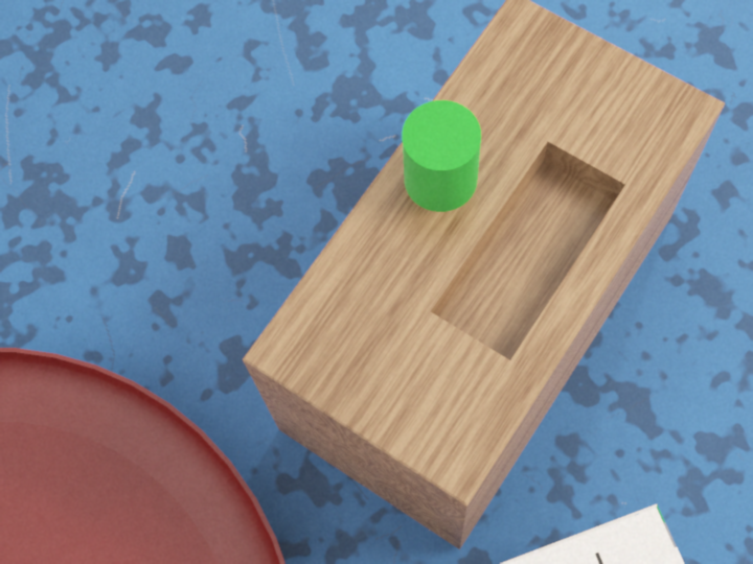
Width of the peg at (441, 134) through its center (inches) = 0.8 inches
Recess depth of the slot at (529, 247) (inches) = 0.5 inches
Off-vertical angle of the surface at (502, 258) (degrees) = 90 deg
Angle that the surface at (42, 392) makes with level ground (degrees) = 25 deg
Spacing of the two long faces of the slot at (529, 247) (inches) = 1.0 inches
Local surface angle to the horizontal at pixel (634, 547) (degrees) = 0 deg
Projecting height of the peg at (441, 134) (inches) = 1.0 inches
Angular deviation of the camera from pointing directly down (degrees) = 21 deg
